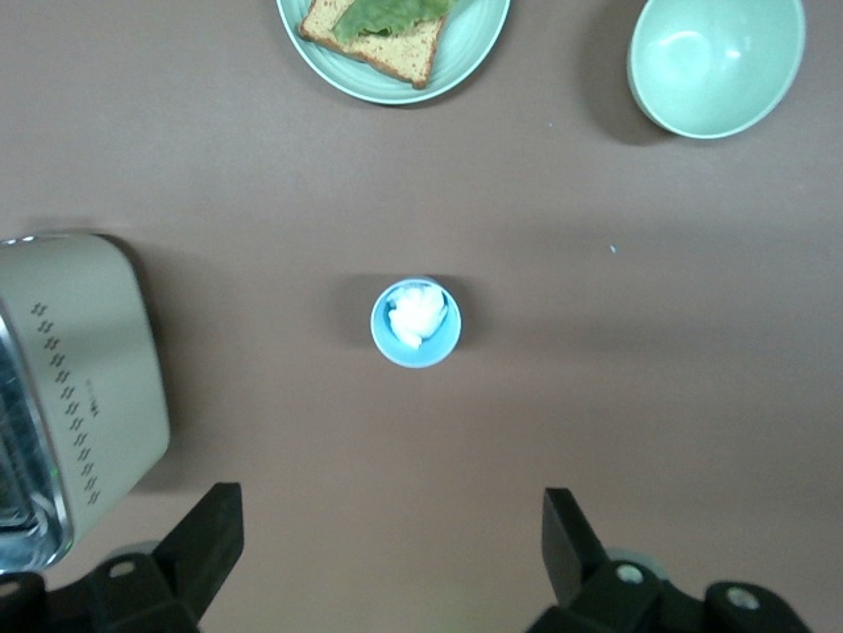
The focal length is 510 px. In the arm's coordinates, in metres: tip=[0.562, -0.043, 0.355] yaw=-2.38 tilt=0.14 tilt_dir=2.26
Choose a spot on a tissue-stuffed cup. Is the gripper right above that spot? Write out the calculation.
Tissue-stuffed cup: at (416, 322)
Spot straight below the gripper: (418, 309)
Offset right in the picture ~ -0.001 m
Offset up in the picture ~ -0.013 m
Picture right, in the arm's axes = (cos(yaw), sin(yaw)) = (cos(-2.38), sin(-2.38)) = (-0.724, -0.690)
Picture up, in the arm's axes = (-sin(yaw), cos(yaw)) = (0.690, -0.724)
Move = offset right * picture right + offset up * picture up = -0.001 * (-0.724, -0.690) + (-0.013) * (0.690, -0.724) = (-0.008, 0.010) m
Goal = tip + move = (0.562, -0.043) + (-0.008, 0.010) = (0.554, -0.033) m
Distance to move = sqrt((-0.008)**2 + 0.010**2) = 0.013 m
Lined up (within 0.02 m)? 0.013 < 0.02, so yes
